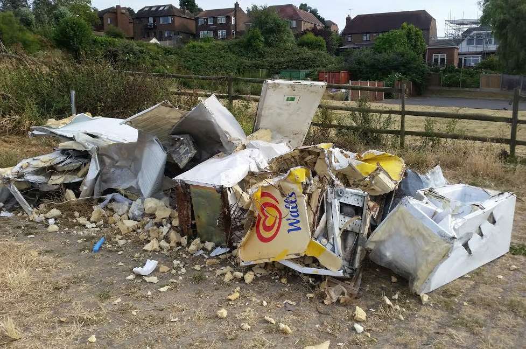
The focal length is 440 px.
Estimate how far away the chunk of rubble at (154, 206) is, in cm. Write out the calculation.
Endpoints: (143, 205), (164, 205)
True span ≈ 25.2 cm
Span in the image = 164 - 143 = 21 px
Depth = focal length * true span / span in the image = 440 * 25.2 / 21 = 528.0 cm
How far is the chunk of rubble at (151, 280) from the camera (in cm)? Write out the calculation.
Endpoints: (143, 277), (158, 280)
True span ≈ 13.4 cm
Span in the image = sqrt((158 - 143)^2 + (280 - 277)^2) = 15 px
Depth = focal length * true span / span in the image = 440 * 13.4 / 15 = 393.1 cm
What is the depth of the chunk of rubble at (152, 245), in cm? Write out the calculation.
Endpoints: (142, 248), (159, 248)
True span ≈ 16.8 cm
Span in the image = 159 - 142 = 17 px
Depth = focal length * true span / span in the image = 440 * 16.8 / 17 = 434.8 cm
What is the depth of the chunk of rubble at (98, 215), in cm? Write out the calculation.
Endpoints: (97, 206), (97, 222)
True span ≈ 18.9 cm
Span in the image = 222 - 206 = 16 px
Depth = focal length * true span / span in the image = 440 * 18.9 / 16 = 519.8 cm
